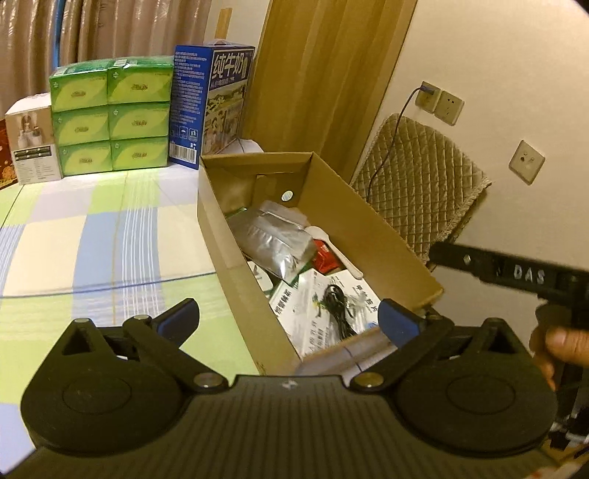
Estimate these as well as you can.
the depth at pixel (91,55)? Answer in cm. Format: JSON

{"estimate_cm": 87}

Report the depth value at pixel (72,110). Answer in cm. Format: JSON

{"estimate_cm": 38}

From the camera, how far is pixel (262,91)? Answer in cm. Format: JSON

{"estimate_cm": 69}

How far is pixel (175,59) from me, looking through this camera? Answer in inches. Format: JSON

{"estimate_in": 17}

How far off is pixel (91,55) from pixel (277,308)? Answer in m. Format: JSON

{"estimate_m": 1.49}

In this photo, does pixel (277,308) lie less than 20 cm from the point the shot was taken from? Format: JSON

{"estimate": false}

